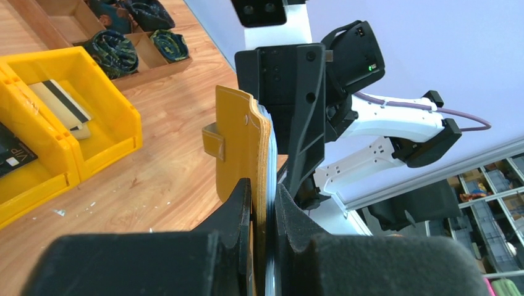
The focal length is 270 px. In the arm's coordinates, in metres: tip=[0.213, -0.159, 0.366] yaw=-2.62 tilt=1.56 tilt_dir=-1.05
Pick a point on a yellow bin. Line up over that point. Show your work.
Yellow bin: at (66, 65)
Spot straight below the gripper: (84, 285)
Error right in the picture ≈ -0.163 m
Error up in the picture ≈ 0.286 m
Picture right, in the arm's axes = (cos(yaw), sin(yaw)) = (cos(-2.62), sin(-2.62)) = (-0.867, -0.498)
Picture up, in the arm's axes = (-sin(yaw), cos(yaw)) = (0.498, -0.867)
Move = error right * picture right + error up * picture up = -0.163 * (-0.867, -0.498) + 0.286 * (0.498, -0.867) = (0.284, -0.167) m
New position = tip + move = (0.213, -0.159) + (0.284, -0.167) = (0.497, -0.326) m
Length of the move = sqrt(0.284^2 + (-0.167)^2) = 0.329 m
Lined up to begin with (within 0.02 m)? 0.329 >= 0.02, so no
